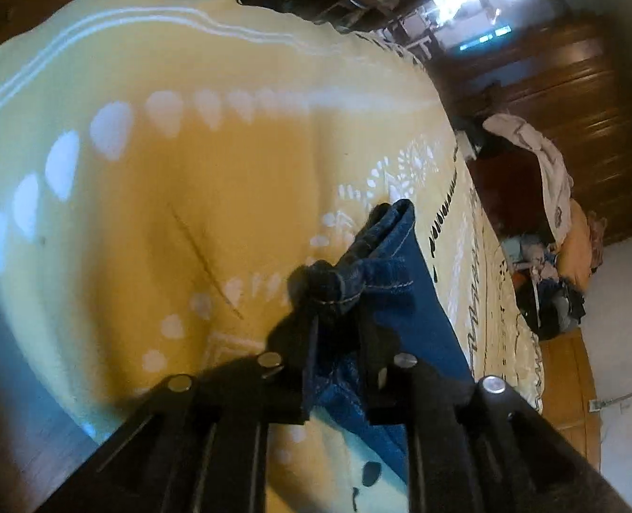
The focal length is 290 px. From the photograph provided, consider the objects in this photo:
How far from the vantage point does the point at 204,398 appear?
0.070m

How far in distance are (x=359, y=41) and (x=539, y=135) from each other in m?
1.762

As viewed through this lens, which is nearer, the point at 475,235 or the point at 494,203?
the point at 475,235

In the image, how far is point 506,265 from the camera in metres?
1.335

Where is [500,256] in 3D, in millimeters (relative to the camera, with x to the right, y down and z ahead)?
(937, 15, 1263)

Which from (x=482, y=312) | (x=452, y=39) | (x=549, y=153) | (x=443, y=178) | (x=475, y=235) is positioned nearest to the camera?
(x=443, y=178)

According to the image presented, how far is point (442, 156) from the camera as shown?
51.4 centimetres

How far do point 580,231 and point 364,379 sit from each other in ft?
7.426

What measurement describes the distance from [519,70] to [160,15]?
218.9cm

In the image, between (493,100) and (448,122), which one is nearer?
(448,122)

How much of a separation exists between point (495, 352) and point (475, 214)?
0.425 m

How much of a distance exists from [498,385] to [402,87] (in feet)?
1.530

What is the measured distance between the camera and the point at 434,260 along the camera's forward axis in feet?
0.960

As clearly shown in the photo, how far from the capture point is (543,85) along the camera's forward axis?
1.239 meters

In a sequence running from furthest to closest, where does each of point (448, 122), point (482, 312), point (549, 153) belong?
1. point (549, 153)
2. point (448, 122)
3. point (482, 312)

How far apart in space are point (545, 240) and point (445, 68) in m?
1.341

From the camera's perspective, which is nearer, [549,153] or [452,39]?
[549,153]

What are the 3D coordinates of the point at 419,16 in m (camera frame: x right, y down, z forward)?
(1.369, -3.288, 2.774)

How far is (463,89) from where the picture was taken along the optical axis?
1.522m

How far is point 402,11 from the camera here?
4.579 feet

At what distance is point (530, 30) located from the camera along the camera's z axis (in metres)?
1.110

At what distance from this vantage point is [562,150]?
4.602ft

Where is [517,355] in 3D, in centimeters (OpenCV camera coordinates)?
(95.1, 50.1, 108.6)
